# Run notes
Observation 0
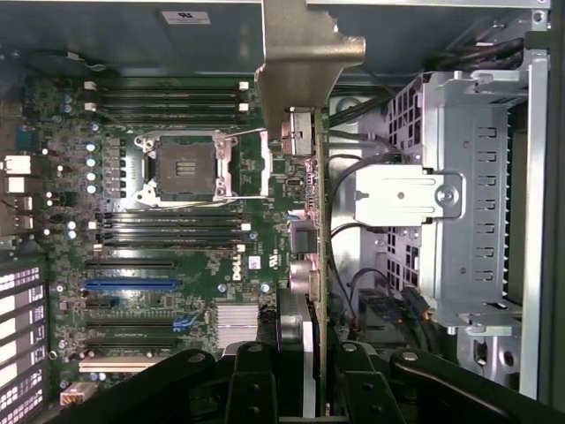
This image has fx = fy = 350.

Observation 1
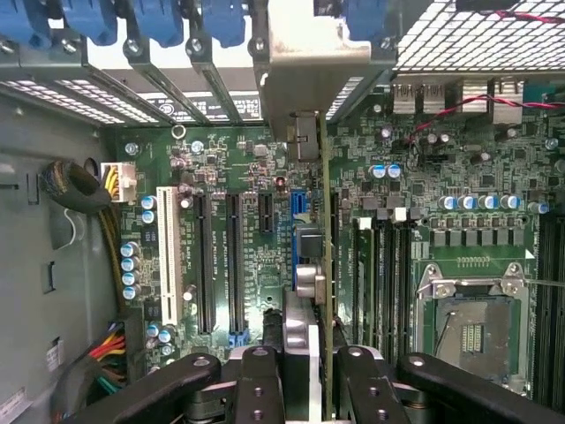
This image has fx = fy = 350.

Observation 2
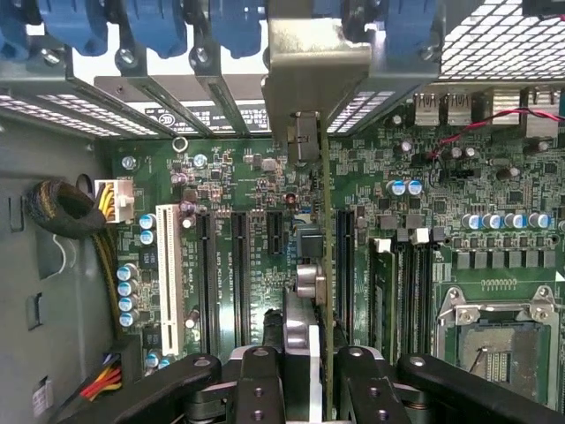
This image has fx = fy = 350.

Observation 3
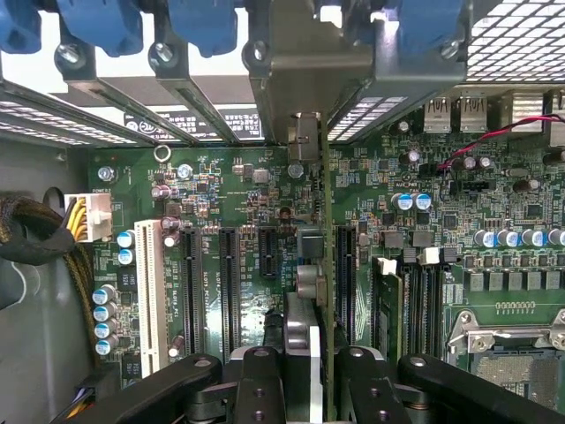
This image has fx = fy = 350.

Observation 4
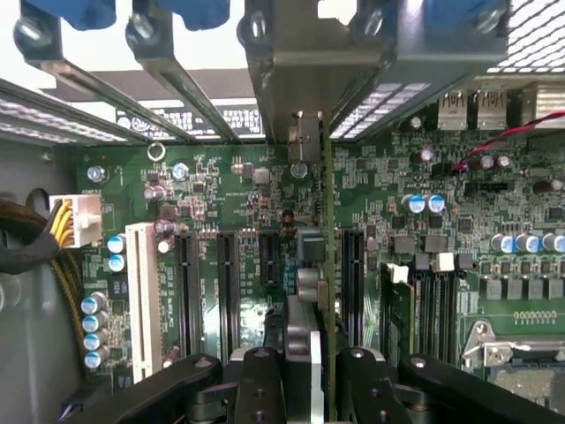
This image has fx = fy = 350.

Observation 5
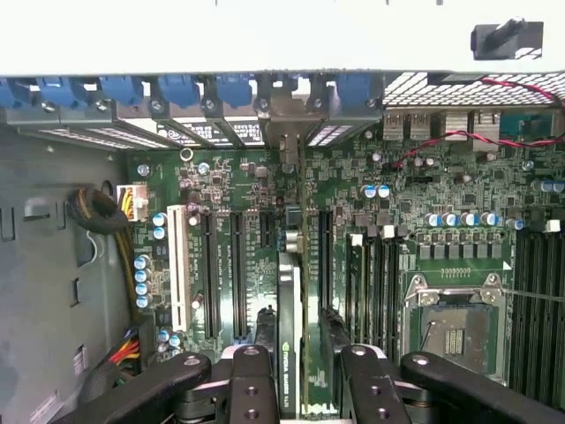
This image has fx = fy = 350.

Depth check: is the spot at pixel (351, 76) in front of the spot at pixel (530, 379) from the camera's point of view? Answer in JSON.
{"result": true}
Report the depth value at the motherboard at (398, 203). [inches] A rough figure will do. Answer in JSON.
{"result_in": 10}
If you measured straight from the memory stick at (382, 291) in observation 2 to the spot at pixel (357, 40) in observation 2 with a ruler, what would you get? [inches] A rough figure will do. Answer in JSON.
{"result_in": 5}
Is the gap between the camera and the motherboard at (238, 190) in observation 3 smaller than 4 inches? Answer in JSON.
{"result": false}
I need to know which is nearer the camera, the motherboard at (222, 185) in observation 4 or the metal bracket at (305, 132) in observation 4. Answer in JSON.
{"result": "metal bracket"}
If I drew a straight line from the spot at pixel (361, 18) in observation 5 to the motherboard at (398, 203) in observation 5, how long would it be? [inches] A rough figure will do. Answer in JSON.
{"result_in": 7}
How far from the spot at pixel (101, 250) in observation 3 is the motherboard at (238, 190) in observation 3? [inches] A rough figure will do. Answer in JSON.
{"result_in": 3}
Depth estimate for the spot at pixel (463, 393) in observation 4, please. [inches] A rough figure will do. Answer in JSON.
{"result_in": 3}
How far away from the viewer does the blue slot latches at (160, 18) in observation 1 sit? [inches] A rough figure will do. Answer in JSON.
{"result_in": 4}
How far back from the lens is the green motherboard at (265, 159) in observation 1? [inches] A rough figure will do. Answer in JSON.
{"result_in": 9}
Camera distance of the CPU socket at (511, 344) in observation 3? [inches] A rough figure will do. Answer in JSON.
{"result_in": 8}
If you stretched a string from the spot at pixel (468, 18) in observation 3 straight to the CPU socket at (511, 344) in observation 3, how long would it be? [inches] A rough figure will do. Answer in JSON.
{"result_in": 7}
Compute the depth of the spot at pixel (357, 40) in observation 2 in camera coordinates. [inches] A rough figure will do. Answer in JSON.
{"result_in": 3}
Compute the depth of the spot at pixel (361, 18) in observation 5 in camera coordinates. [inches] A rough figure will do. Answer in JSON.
{"result_in": 4}
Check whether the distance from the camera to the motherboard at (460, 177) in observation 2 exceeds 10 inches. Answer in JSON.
{"result": false}
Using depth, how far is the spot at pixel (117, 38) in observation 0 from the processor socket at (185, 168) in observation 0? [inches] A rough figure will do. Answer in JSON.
{"result_in": 5}
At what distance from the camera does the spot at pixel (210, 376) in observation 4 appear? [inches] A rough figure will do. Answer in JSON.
{"result_in": 4}
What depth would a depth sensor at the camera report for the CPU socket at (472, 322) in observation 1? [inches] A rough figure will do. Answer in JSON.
{"result_in": 9}
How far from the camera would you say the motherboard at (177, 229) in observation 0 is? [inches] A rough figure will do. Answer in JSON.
{"result_in": 14}
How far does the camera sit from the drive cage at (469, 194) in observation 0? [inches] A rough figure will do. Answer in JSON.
{"result_in": 11}
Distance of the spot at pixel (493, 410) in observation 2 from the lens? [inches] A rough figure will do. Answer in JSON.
{"result_in": 3}
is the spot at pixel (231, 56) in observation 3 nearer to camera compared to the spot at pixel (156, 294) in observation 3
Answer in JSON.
{"result": true}
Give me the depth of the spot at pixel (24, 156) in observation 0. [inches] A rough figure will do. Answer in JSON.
{"result_in": 12}
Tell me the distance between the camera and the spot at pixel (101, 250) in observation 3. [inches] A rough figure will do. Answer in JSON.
{"result_in": 7}
